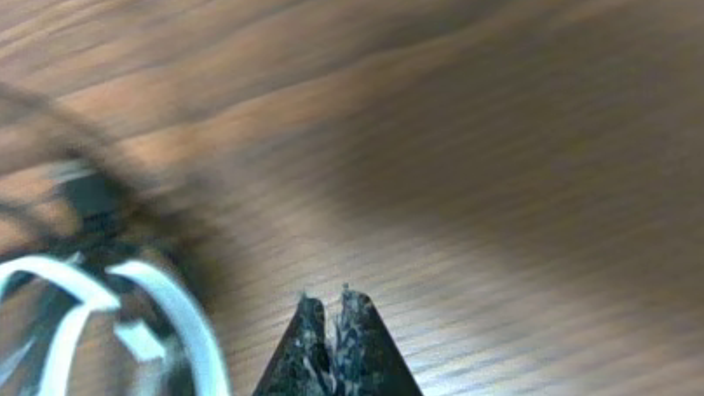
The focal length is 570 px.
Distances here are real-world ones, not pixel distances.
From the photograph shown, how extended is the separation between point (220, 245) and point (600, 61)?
0.14m

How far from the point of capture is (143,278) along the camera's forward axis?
20.2cm

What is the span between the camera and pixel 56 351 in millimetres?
204

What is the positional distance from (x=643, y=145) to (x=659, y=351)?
0.207 ft

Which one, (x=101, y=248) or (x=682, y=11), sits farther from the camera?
(x=101, y=248)

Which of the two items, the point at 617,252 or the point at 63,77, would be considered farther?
the point at 63,77

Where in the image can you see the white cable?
(175,320)

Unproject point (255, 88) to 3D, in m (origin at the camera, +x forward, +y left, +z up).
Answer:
(0.202, 0.035, 0.040)

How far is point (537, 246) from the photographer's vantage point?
0.18 m

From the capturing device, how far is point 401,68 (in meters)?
0.20

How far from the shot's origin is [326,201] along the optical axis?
196 mm

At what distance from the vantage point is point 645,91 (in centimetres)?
18.5

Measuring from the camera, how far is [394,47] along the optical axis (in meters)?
0.20

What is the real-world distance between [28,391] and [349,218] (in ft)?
0.44

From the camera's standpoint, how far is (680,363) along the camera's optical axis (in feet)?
0.58

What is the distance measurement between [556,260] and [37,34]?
0.21m

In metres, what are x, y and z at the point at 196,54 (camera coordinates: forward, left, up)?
(0.207, 0.059, 0.054)

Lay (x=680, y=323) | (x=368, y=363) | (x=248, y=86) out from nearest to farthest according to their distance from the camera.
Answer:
(x=368, y=363), (x=680, y=323), (x=248, y=86)
